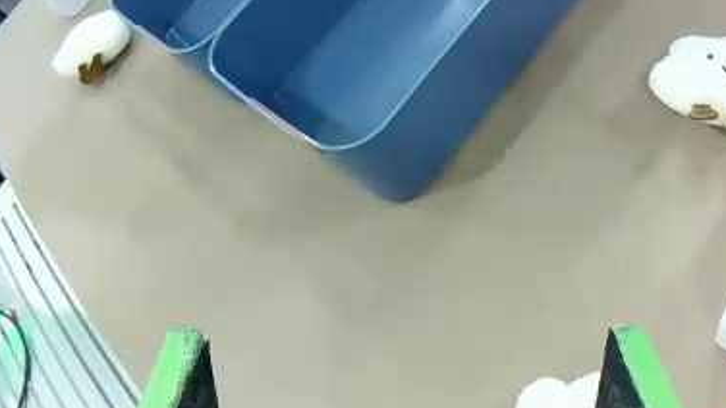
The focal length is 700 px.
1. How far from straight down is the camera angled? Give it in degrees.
37 degrees.
